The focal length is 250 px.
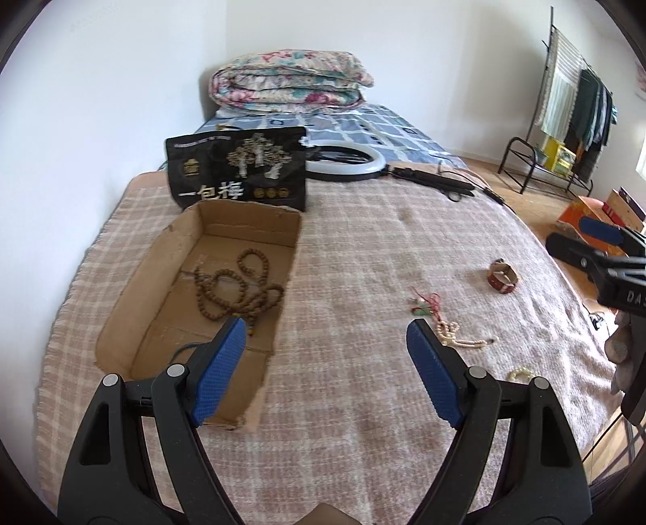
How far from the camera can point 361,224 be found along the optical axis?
40.7cm

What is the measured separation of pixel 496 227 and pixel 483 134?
1.803 meters

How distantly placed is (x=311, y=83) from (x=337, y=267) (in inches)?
38.58

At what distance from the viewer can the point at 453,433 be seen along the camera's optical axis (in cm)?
17.8

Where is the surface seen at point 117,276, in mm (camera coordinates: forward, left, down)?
(281, 314, 33)

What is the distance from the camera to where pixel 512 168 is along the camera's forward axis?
1.742m

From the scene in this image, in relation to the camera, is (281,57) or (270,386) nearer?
(270,386)

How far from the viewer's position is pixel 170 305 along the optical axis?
0.856 feet

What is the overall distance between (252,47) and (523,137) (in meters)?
2.388

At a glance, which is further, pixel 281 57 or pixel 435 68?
pixel 435 68

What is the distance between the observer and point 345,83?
0.935 m

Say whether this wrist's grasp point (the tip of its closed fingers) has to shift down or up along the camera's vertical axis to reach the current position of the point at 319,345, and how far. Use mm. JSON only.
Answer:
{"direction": "down", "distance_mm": 62}

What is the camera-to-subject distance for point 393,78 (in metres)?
1.307

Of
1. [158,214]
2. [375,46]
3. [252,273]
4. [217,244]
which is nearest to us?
[252,273]

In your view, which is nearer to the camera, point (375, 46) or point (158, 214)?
point (158, 214)

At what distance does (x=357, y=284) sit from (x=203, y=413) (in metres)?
0.268

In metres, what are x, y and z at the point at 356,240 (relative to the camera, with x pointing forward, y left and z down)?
(0.374, -0.049, -0.020)

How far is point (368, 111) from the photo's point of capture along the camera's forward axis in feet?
3.969

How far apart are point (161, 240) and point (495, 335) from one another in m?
0.451

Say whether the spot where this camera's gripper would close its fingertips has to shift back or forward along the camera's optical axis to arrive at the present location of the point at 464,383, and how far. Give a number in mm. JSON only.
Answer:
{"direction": "back", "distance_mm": 66}

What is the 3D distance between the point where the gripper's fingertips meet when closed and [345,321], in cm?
15.1

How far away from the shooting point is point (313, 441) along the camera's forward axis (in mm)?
179

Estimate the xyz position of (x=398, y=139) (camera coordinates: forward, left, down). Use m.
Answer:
(0.854, -0.286, -0.440)

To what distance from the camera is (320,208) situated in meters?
0.431

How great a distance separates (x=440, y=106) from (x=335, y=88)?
3.303 feet

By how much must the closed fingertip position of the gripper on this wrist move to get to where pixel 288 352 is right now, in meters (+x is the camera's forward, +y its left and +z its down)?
(0.113, 0.037, 0.067)

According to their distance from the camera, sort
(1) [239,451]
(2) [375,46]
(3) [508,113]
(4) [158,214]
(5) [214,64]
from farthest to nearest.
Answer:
(3) [508,113] → (2) [375,46] → (5) [214,64] → (4) [158,214] → (1) [239,451]
